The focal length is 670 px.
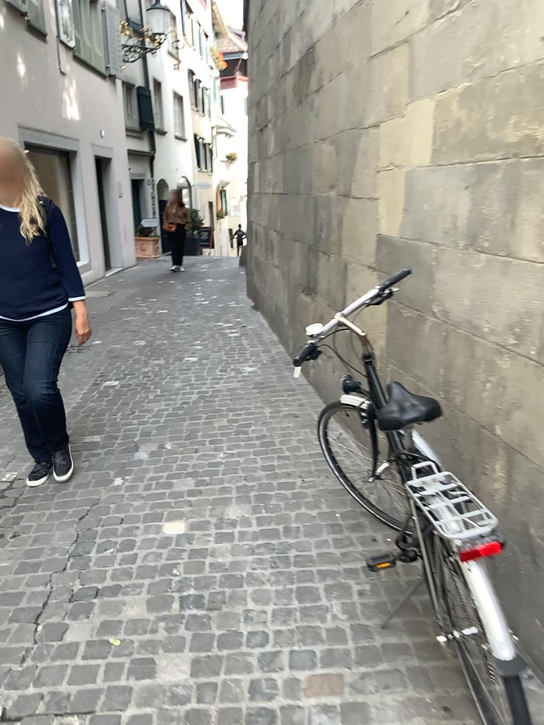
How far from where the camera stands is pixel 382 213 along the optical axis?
323cm

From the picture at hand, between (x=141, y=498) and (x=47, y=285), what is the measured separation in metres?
1.14

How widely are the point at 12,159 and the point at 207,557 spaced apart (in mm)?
2000

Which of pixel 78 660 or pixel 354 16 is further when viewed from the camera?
pixel 354 16

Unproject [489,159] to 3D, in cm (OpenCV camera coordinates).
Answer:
(72, -67, 222)

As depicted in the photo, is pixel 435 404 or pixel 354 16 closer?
pixel 435 404

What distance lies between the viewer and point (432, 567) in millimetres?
1787

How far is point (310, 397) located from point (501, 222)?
8.30 feet

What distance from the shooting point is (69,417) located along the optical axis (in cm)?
459

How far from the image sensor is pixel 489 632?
1418 millimetres

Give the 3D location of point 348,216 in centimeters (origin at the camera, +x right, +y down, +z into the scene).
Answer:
(44, -84, 384)

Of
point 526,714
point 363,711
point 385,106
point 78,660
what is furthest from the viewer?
point 385,106

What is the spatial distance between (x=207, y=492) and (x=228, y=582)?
79 centimetres

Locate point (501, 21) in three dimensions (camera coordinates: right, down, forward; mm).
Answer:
(733, -1086, 2141)

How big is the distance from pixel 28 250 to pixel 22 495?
48.7 inches

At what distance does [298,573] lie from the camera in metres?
2.60

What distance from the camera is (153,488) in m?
3.39

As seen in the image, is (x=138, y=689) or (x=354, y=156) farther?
(x=354, y=156)

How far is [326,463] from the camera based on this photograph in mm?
3514

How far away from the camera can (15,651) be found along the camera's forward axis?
2271 millimetres

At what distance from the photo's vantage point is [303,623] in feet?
7.57

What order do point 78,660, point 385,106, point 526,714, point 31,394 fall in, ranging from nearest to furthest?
point 526,714, point 78,660, point 385,106, point 31,394

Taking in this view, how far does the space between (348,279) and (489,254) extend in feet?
5.33
